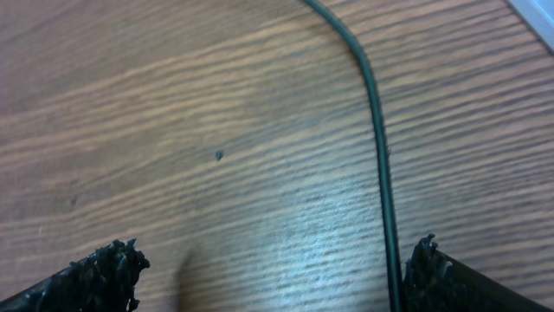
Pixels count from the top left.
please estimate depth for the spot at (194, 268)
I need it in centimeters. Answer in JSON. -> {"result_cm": 12.1}
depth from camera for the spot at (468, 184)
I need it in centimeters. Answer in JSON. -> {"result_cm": 10.5}
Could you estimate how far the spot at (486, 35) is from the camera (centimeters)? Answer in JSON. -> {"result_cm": 12.9}
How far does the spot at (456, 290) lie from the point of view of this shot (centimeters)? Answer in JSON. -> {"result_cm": 7.2}
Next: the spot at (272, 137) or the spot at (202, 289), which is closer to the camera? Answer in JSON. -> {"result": "spot at (202, 289)"}
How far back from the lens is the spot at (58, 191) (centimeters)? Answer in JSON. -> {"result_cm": 16.1}
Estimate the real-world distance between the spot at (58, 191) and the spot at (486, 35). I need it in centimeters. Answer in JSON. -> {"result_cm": 23.8}
